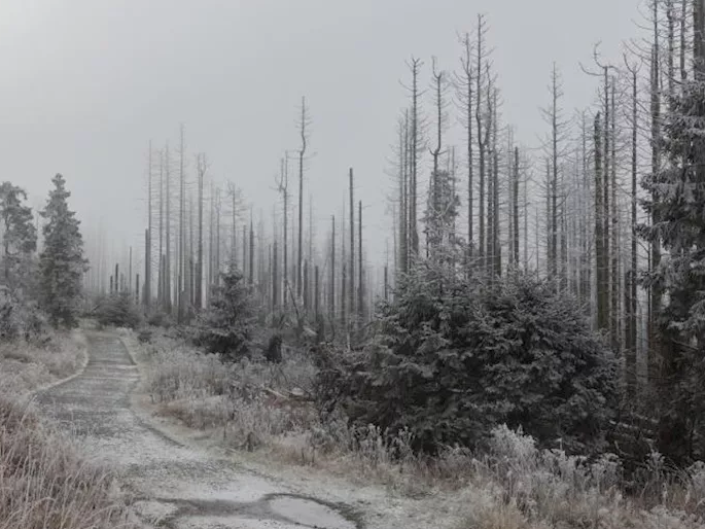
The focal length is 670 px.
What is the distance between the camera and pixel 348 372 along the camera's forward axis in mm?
11182

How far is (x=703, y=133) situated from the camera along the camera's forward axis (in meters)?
11.5

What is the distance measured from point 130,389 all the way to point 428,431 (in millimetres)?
8673

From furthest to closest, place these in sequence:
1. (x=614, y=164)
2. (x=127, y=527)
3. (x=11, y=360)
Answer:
(x=614, y=164)
(x=11, y=360)
(x=127, y=527)

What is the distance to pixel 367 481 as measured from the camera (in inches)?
309

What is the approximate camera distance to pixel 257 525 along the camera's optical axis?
610 cm

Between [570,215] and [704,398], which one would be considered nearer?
[704,398]

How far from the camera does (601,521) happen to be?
20.0 feet

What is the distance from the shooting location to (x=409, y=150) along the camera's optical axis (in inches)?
1578

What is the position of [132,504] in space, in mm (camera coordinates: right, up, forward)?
(-2046, -2242, 5887)

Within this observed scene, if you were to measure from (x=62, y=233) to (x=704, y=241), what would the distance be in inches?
1309

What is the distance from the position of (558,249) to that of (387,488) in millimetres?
34090

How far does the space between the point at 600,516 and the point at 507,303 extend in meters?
4.47

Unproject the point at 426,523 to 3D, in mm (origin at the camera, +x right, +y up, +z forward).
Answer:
(669, -2445, 6406)

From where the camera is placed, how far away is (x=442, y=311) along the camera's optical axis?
32.7 ft

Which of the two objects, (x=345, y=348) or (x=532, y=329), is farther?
(x=345, y=348)

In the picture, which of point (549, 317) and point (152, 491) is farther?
point (549, 317)

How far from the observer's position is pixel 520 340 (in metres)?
9.99

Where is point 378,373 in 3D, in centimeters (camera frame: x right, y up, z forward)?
(35, -165, 1024)

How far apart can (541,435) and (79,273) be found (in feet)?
105

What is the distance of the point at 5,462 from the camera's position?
15.1 ft

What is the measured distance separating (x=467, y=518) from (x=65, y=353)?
17770 mm

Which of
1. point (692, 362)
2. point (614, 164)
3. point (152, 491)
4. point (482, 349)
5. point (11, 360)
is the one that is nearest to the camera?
point (152, 491)
